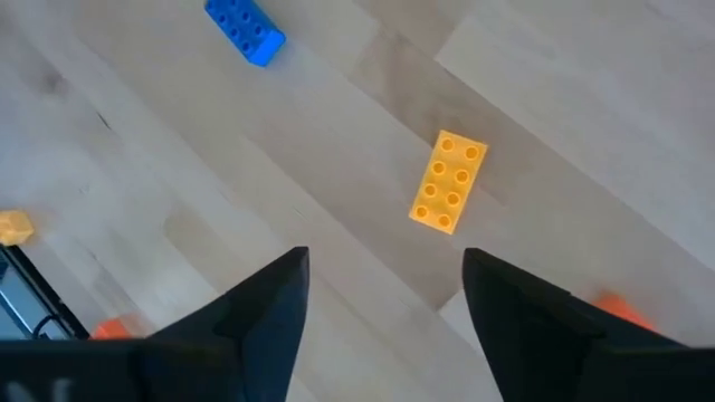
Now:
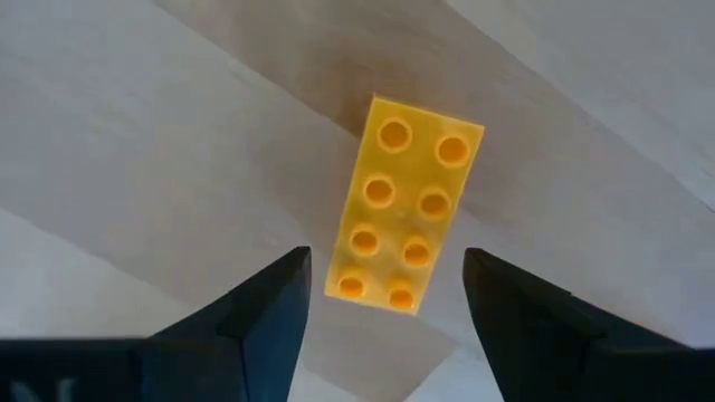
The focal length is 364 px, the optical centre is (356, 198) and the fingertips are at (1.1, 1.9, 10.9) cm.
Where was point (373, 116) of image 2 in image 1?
[440, 138]
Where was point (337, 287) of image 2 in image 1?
[415, 212]
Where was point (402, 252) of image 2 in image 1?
[446, 197]
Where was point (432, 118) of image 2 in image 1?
[464, 139]
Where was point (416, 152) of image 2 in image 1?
[455, 152]
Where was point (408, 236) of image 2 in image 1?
[449, 191]
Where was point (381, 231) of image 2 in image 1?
[438, 186]
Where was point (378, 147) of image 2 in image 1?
[440, 150]
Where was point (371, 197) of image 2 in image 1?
[435, 170]
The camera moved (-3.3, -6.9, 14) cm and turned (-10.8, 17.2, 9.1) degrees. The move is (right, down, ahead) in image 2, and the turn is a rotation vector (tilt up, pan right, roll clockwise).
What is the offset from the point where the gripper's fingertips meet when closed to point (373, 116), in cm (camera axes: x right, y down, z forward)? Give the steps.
In image 1: (440, 138)
Lens distortion: small
Corrected for the turn = (440, 138) rotated by (10.8, -17.2, -9.1) degrees = (314, 62)
Shift in x = 314 - 373 = -59 px
Pixels from centre = 314 - 356 = -42 px
Depth = (focal length · move right - pixels from centre · move ahead) / shift = (364 · (-3.3) - (-42) · 14) / (-59) = (-1201.2 - (-588)) / (-59) = -613.2 / (-59) = 10.4 cm
Right of the camera = (x - centre x) · depth / focal length = (373 - 356) · 10.4 / 364 = 0.5 cm
Down from the camera = (y - centre y) · depth / focal length = (116 - 198) · 10.4 / 364 = -2.3 cm
Offset = (right, down, depth) - fingertips = (0.5, -2.3, 10.4) - (1.1, 1.9, 10.9) = (-0.6, -4.2, -0.5) cm
Between the fingers? no
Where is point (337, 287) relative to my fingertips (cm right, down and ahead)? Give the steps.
In image 1: (415, 212)
Lens distortion: small
Corrected for the turn = (415, 212) rotated by (10.8, -17.2, -9.1) degrees = (301, 142)
Shift in y = 142 - 287 = -145 px
Pixels from centre = 142 - 198 = -56 px
Depth = (focal length · move down - pixels from centre · move ahead) / shift = (364 · (-6.9) - (-56) · 14) / (-145) = (-2511.6 - (-784)) / (-145) = -1727.6 / (-145) = 11.9 cm
Right of the camera = (x - centre x) · depth / focal length = (337 - 356) · 11.9 / 364 = -0.6 cm
Down from the camera = (y - centre y) · depth / focal length = (287 - 198) · 11.9 / 364 = 2.9 cm
Offset = (right, down, depth) - fingertips = (-0.6, 2.9, 11.9) - (1.1, 1.9, 10.9) = (-1.7, 1.0, 1.0) cm
Between the fingers? maybe
